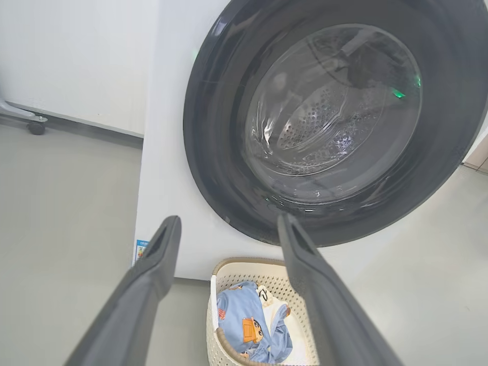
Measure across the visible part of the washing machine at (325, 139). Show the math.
True size ~ 53.9 cm
Opposite edges: (144, 139), (475, 139)
Size in the image = 475 - 144 = 331 px
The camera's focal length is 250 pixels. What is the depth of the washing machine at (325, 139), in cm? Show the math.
Depth = focal length * true size / size in the image = 250 * 53.9 / 331 = 40.7 cm
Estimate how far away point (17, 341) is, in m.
0.431
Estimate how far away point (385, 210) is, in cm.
47.7
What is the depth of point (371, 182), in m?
0.476
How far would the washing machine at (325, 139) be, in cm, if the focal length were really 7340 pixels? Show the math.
Depth = focal length * true size / size in the image = 7340 * 53.9 / 331 = 1195.2 cm
